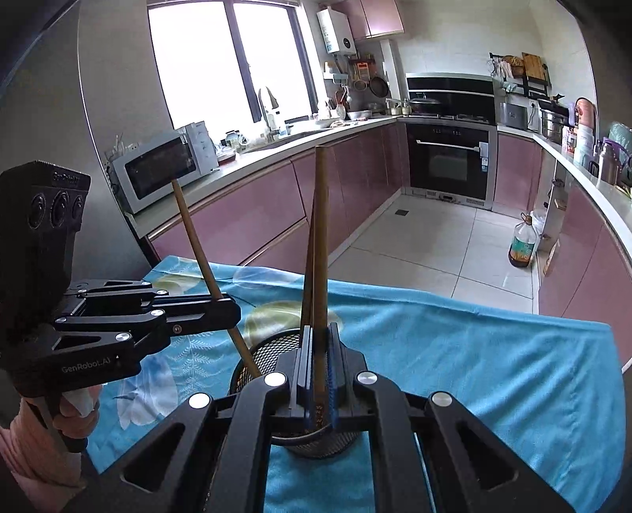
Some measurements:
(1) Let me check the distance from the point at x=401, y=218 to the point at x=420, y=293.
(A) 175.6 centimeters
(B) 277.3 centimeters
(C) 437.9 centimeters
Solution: (A) 175.6 centimeters
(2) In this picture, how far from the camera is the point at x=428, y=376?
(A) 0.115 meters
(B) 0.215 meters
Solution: (B) 0.215 meters
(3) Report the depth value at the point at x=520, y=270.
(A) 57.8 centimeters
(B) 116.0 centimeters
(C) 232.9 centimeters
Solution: (B) 116.0 centimeters
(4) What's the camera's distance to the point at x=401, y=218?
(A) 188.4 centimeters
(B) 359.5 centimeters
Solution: (A) 188.4 centimeters
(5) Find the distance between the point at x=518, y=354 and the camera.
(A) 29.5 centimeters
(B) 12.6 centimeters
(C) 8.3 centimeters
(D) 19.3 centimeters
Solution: (D) 19.3 centimeters
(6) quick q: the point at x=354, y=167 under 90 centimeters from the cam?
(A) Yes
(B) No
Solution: (B) No
